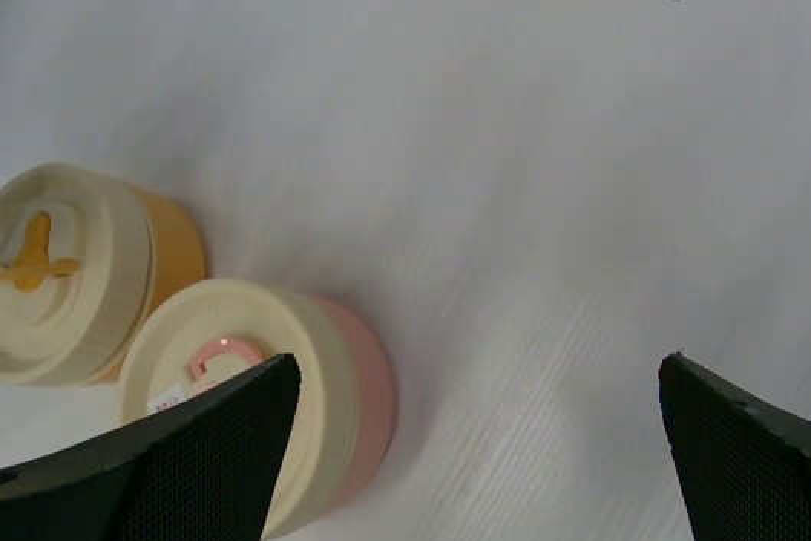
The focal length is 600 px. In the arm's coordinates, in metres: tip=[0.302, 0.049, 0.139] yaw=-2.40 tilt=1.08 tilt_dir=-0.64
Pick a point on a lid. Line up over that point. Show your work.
Lid: at (72, 226)
Going straight down, the gripper lands at: (570, 378)
Gap right in the image ~ -0.238 m
Gap up in the image ~ 0.074 m
Image right, in the arm's axes = (cos(yaw), sin(yaw)) = (cos(-2.40), sin(-2.40)) = (-0.737, -0.675)
Image up, in the arm's axes = (-sin(yaw), cos(yaw)) = (0.675, -0.737)
Move = gap right * image right + gap up * image up = -0.238 * (-0.737, -0.675) + 0.074 * (0.675, -0.737) = (0.225, 0.106) m
New position = tip + move = (0.302, 0.049) + (0.225, 0.106) = (0.527, 0.155) m
Distance to move = sqrt(0.225**2 + 0.106**2) = 0.249 m
Lined up before moving (within 0.02 m)? 0.249 >= 0.02, so no
